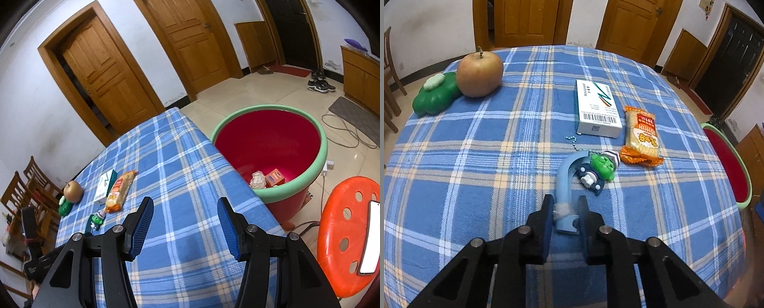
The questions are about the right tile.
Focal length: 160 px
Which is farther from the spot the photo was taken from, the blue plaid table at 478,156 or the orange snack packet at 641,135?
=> the orange snack packet
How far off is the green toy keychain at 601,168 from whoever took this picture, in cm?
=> 13.5 centimetres
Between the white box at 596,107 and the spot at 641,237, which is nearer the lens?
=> the spot at 641,237
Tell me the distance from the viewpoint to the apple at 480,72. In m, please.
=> 0.150 metres
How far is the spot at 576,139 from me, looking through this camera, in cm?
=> 16.9 centimetres
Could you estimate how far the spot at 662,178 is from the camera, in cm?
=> 16.1 centimetres
